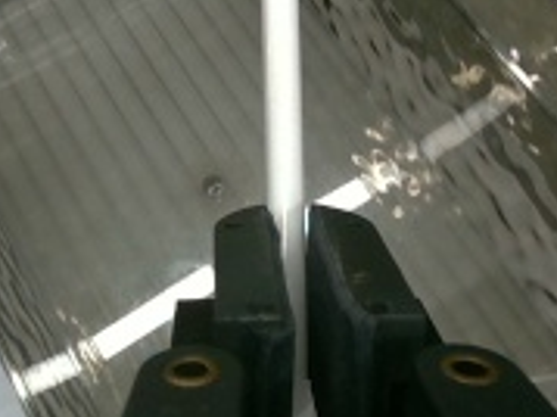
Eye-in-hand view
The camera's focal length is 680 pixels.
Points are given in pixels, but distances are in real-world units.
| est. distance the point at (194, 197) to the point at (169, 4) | 8.6 cm |
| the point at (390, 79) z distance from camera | 25.3 cm |
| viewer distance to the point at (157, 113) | 26.2 cm |
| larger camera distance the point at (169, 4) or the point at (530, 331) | the point at (169, 4) |
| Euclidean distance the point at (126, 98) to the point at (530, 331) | 17.3 cm |
